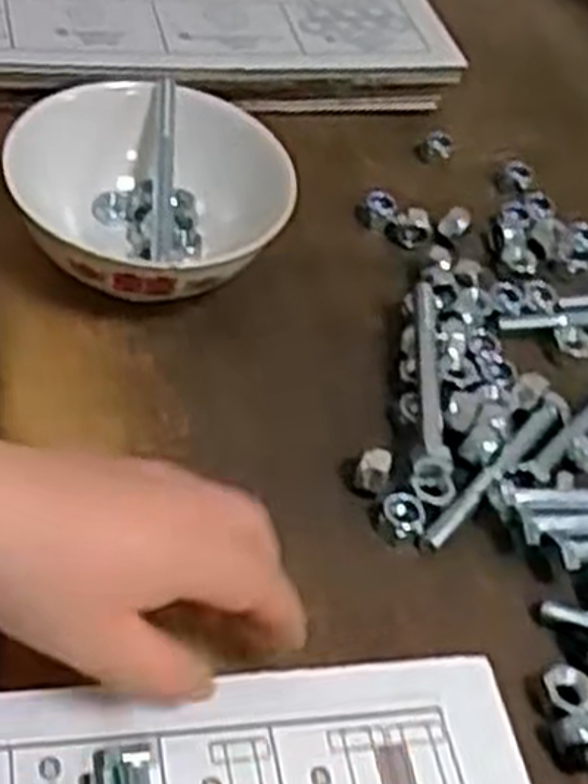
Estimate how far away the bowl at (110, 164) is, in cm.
53.0
